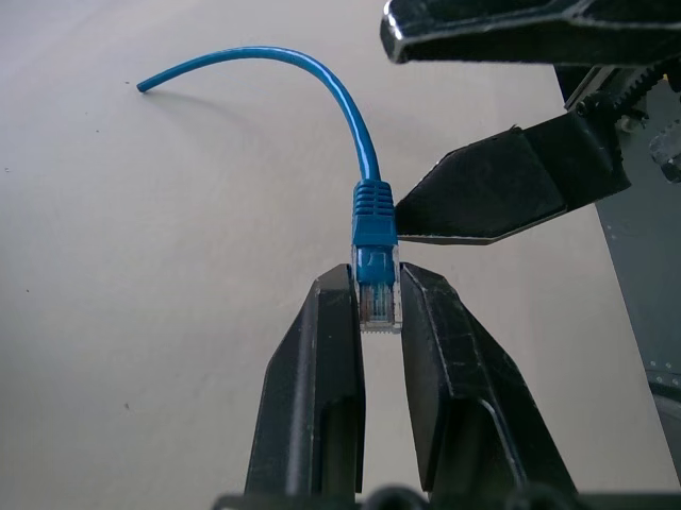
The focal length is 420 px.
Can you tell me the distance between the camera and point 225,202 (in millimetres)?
198

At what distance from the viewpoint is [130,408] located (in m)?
0.141

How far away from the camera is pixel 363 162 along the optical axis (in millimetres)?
124

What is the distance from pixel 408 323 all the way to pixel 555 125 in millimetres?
76

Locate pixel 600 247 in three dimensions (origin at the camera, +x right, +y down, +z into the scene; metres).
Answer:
(0.136, -0.005, 0.218)

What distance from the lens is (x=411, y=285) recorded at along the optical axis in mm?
88

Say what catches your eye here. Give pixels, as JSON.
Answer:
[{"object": "blue cable", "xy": [362, 170]}]

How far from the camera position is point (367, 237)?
10.5 centimetres

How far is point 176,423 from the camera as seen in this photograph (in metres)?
0.140

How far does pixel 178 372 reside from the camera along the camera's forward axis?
0.494ft

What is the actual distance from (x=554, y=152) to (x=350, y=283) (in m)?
0.071

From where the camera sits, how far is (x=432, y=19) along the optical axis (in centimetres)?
6.3

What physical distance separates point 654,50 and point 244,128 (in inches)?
7.54

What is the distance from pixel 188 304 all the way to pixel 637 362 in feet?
0.624

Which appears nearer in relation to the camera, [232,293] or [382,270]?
[382,270]

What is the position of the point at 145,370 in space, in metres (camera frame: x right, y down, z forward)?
(-0.070, 0.041, 0.149)

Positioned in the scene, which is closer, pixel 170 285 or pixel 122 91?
pixel 170 285

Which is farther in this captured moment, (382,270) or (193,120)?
(193,120)
